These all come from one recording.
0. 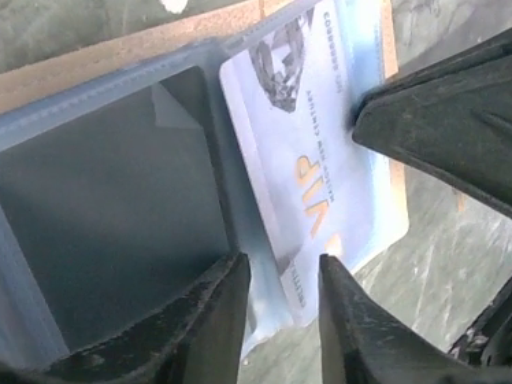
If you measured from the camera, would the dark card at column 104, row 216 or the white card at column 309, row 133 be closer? dark card
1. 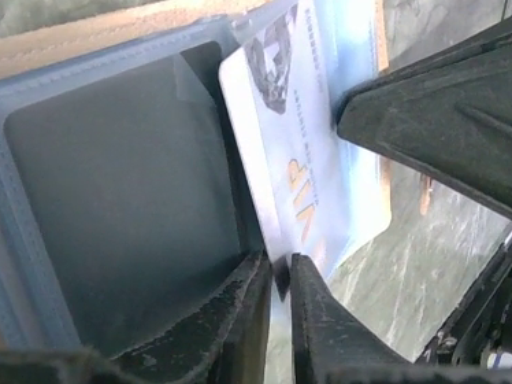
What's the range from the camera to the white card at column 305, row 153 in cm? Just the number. 15.7
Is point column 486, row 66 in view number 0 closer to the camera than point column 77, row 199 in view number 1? no
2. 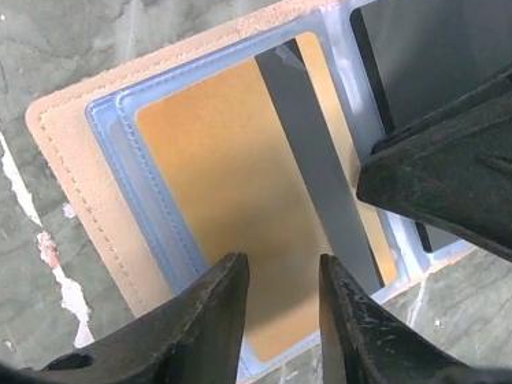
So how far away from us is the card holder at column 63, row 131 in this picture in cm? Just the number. 14.0
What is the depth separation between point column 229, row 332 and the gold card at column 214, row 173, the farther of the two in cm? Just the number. 3.1
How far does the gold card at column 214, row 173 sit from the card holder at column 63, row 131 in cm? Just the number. 4.0
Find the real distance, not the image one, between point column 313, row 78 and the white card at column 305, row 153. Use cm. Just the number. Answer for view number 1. 2.2
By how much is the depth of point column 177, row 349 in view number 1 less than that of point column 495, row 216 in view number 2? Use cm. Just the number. 5.7
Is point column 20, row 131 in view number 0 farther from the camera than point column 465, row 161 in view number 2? no
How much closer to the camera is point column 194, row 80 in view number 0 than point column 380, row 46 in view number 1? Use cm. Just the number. 5.6
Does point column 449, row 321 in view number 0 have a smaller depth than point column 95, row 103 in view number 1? no
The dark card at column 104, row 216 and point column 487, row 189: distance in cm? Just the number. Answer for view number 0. 11.0
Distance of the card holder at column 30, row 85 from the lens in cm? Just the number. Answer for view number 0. 11.1
